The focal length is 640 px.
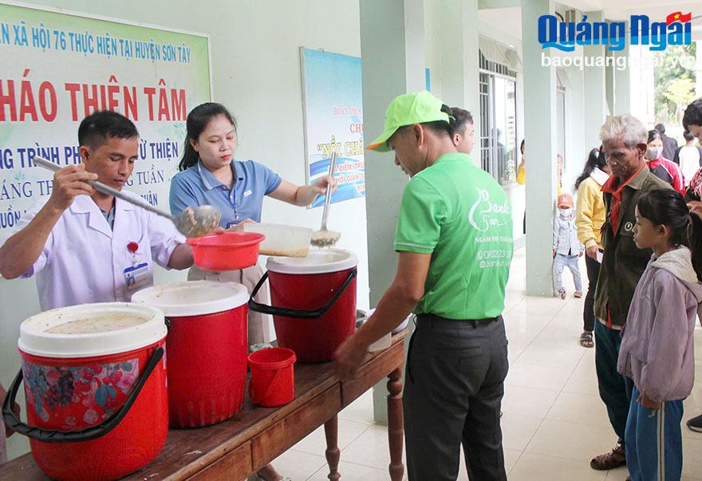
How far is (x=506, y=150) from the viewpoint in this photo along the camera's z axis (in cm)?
909

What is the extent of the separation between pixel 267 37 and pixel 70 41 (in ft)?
4.79

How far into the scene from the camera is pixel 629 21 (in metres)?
10.1

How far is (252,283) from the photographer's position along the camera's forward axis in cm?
245

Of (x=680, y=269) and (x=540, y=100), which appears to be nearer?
(x=680, y=269)

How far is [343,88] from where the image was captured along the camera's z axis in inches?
186

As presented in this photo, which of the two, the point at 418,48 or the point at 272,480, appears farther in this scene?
the point at 418,48

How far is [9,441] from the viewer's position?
2.57 meters

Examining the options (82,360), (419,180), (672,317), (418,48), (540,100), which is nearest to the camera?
(82,360)

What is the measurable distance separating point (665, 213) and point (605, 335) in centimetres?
65

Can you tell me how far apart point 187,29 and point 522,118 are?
7575 mm

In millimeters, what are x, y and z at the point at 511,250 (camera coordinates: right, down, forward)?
(498, 30, 1984)

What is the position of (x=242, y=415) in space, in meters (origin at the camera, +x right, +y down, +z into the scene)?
(-0.26, 0.42, 1.55)

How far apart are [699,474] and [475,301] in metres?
1.73

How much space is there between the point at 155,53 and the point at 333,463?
2.07 m

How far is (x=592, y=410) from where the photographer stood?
11.8ft

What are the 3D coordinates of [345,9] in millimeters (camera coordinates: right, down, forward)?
(-44, -1707, 4723)

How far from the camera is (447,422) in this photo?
75.8 inches

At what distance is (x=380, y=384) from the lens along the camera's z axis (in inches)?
137

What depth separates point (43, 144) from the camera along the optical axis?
8.45ft

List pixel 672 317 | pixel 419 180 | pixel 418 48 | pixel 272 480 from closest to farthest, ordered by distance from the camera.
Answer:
pixel 419 180, pixel 672 317, pixel 272 480, pixel 418 48

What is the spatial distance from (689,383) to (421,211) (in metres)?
1.28
